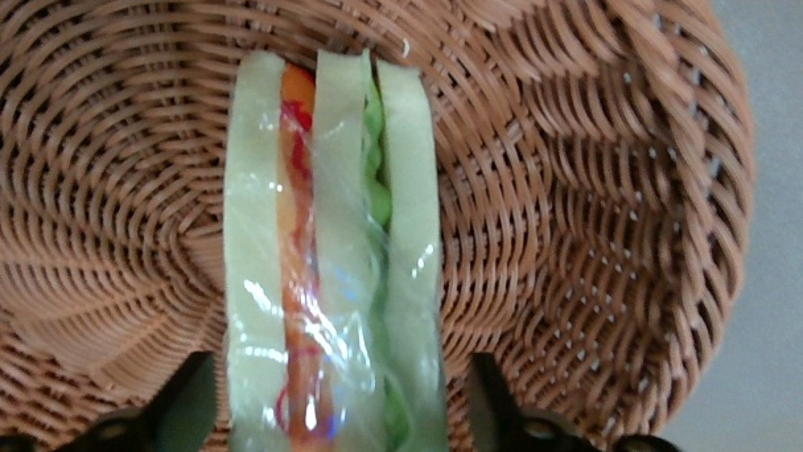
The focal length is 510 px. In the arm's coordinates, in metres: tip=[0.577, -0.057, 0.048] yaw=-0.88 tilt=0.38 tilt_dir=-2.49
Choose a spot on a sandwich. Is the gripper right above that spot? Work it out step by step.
Sandwich: at (334, 301)
Spot straight below the gripper: (352, 295)
Gap right in the image: about 0.002 m
Gap up in the image: about 0.053 m
Image right, in the arm's axes = (cos(yaw), sin(yaw)) = (cos(-0.88), sin(-0.88)) = (0.637, -0.771)
Image up, in the arm's axes = (-sin(yaw), cos(yaw)) = (0.771, 0.637)
Move = gap right * image right + gap up * image up = 0.002 * (0.637, -0.771) + 0.053 * (0.771, 0.637) = (0.042, 0.032) m
Target = tip + move = (0.577, -0.057) + (0.042, 0.032) = (0.619, -0.025) m
Length of the move = sqrt(0.042^2 + 0.032^2) = 0.053 m
Lined up (within 0.02 m)? 0.053 >= 0.02, so no
